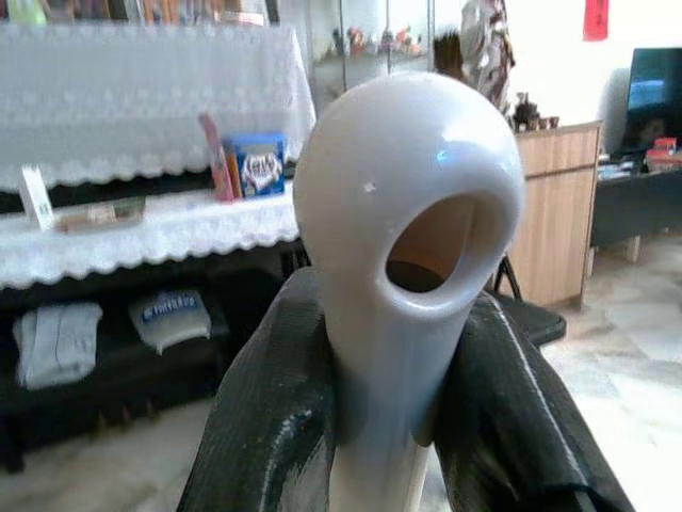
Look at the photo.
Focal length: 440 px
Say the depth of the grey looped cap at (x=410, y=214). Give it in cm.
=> 5.5cm
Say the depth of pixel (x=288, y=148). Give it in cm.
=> 137.9cm
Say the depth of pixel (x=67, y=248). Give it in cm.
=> 98.1cm
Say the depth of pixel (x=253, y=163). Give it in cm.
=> 118.7cm
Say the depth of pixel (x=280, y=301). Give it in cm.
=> 7.5cm
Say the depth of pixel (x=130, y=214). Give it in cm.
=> 103.7cm
